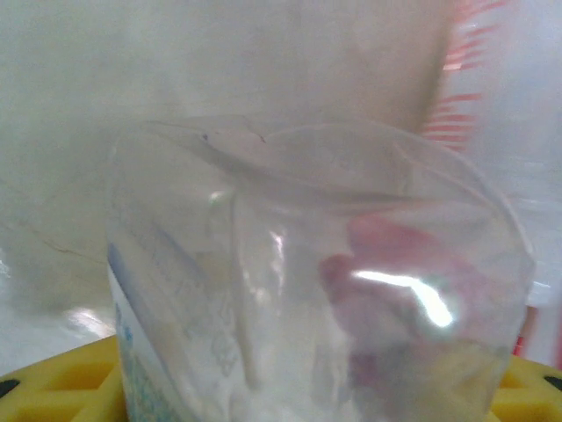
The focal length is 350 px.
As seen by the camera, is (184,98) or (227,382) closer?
(227,382)

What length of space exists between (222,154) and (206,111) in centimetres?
1.3

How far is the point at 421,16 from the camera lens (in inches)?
4.47

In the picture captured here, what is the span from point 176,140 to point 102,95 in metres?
0.020

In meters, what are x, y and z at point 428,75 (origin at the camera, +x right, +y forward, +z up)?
(0.056, 0.125, 0.050)

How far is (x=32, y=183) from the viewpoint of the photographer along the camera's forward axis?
0.257 feet

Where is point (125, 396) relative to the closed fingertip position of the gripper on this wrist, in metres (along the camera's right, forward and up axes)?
(-0.026, -0.036, 0.004)

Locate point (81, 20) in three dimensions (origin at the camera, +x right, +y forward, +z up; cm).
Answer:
(-4.1, 7.2, 4.0)

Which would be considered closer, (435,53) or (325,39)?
(325,39)

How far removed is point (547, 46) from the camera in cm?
8.3

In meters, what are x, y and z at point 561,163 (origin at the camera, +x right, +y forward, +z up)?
(0.072, 0.086, 0.012)

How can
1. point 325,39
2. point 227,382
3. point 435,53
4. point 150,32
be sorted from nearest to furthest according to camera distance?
1. point 227,382
2. point 150,32
3. point 325,39
4. point 435,53

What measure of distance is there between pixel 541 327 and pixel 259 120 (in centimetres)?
12.2

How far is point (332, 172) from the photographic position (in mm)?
120

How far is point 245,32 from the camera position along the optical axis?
0.290 feet

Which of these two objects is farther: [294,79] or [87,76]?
[294,79]

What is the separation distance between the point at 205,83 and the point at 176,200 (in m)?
0.032

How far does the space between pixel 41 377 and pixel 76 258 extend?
0.108ft

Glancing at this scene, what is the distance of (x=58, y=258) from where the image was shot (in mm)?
87

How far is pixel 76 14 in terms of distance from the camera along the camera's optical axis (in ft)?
0.232

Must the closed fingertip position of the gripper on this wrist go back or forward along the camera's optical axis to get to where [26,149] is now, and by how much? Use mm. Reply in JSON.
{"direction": "back", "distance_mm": 17}

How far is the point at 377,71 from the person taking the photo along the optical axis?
0.113 metres

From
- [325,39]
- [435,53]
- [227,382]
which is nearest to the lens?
[227,382]

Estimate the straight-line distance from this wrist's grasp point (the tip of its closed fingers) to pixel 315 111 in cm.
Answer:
6.9

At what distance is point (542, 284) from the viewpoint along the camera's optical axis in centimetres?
9.6

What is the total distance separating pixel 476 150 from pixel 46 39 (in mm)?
104

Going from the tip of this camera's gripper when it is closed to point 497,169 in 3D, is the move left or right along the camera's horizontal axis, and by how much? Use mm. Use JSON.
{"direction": "right", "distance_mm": 57}
